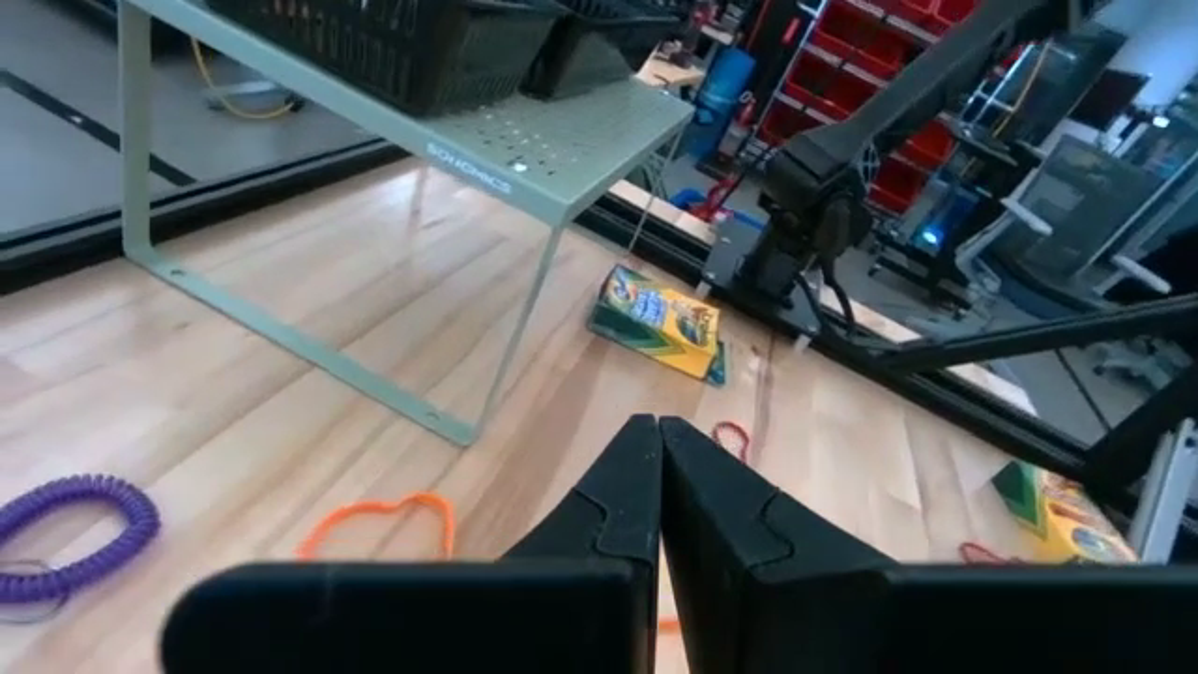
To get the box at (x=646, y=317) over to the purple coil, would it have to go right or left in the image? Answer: left
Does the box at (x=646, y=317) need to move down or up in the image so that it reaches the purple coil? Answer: down
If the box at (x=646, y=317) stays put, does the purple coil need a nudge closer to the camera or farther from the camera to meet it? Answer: farther
